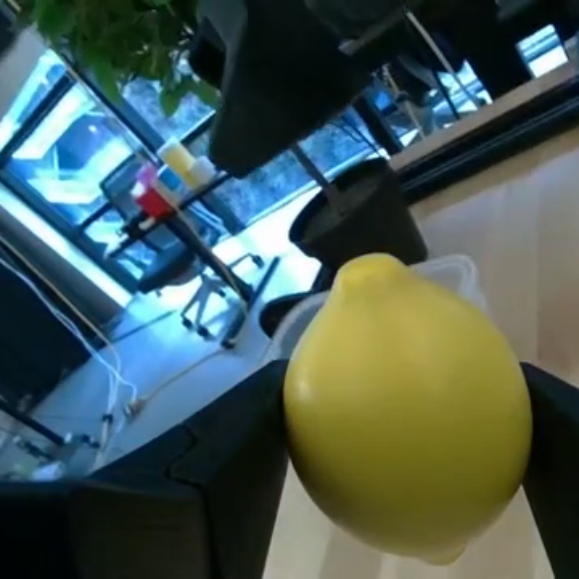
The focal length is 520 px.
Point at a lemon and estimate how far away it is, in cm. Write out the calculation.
Location: (406, 396)
Edge pixels: (296, 350), (520, 483)
Span in the image = √((520 - 296)² + (483 - 350)²) = 261 px
Physical span ≈ 4.5 cm
Depth = focal length × physical span / span in the image = 520 × 4.5 / 261 = 9.0 cm
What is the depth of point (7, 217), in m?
3.910
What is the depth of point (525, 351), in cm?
35.9
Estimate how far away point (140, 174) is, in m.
2.322
